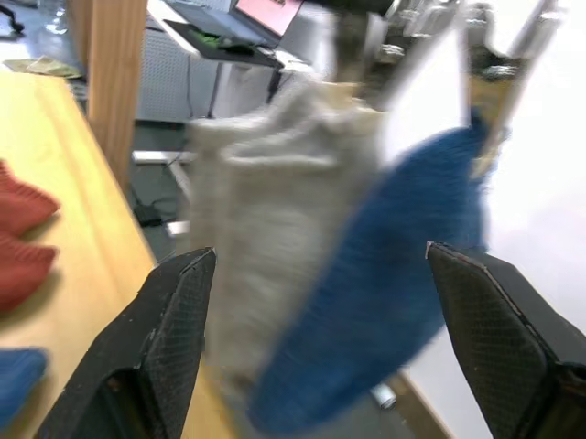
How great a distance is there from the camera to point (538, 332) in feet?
0.20

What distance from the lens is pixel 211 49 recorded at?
2.931 feet

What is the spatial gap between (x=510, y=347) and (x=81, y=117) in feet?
1.51

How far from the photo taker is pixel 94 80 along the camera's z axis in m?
0.39

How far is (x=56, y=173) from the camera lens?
0.32m

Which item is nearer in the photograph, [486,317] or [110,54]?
[486,317]

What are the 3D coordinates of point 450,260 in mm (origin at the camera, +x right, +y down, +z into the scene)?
(41, 11, 92)

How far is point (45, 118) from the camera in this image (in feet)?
1.24

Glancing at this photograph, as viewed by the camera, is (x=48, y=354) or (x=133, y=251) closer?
(x=48, y=354)

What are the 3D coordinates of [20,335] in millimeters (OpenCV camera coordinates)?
(-158, 69, 205)

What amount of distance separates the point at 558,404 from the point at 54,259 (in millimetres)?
275

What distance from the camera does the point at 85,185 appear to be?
32.1cm

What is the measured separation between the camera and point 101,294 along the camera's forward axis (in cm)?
24.6

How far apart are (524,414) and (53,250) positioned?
27.3 centimetres

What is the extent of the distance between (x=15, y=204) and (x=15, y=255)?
4.7cm

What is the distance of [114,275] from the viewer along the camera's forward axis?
0.26 metres

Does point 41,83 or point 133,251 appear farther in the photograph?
point 41,83

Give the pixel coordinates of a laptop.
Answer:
[243,18]
